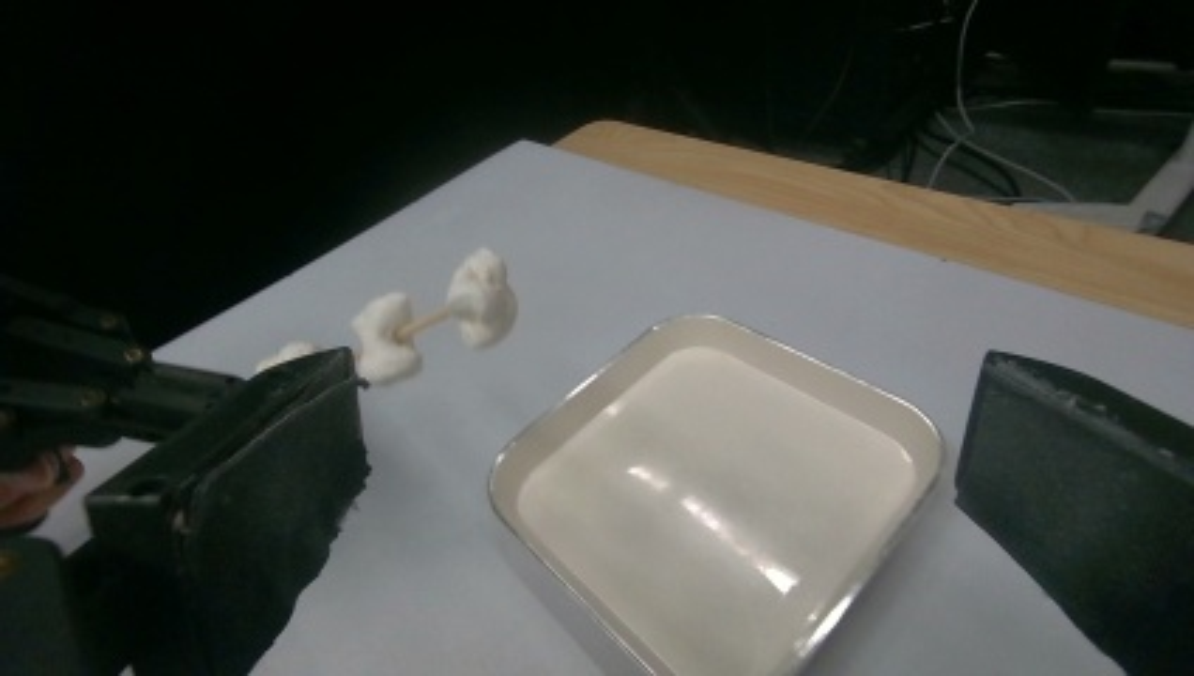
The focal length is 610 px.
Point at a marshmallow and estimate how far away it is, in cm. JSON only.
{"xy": [482, 302], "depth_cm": 16.3}
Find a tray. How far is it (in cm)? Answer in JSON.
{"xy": [713, 485], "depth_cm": 26.4}
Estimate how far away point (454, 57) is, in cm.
90.3
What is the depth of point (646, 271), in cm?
39.1
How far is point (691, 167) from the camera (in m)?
0.517
